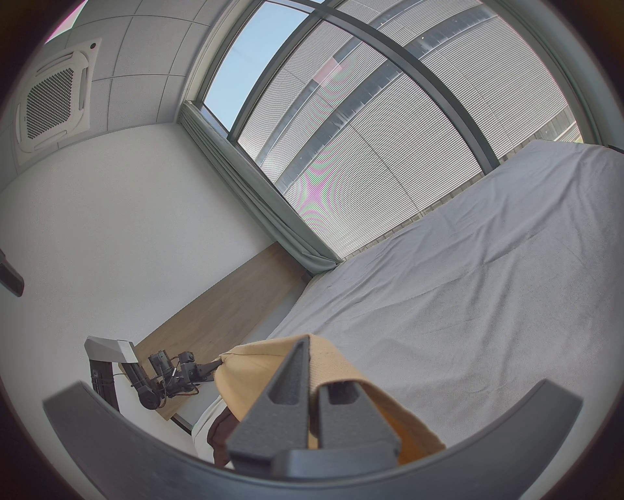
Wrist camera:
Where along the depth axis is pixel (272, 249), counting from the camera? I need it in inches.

Around 57.2 in.

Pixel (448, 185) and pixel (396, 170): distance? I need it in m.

It comes to 0.368 m.

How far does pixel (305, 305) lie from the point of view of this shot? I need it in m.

Approximately 1.049 m.

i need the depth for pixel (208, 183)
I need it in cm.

Around 137.5 cm.

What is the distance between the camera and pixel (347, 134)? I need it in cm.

Depth: 102.0 cm.

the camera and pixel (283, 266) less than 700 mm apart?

no

